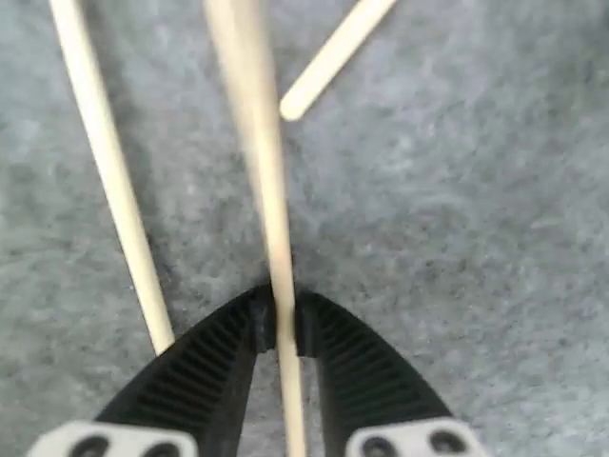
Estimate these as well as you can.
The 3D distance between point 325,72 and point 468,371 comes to 0.11 m.
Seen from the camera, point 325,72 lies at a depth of 0.11 m.
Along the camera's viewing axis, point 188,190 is 0.12 m out.
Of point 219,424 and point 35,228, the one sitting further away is point 35,228.
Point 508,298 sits 0.14 m from the camera.
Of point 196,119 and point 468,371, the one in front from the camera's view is point 196,119.
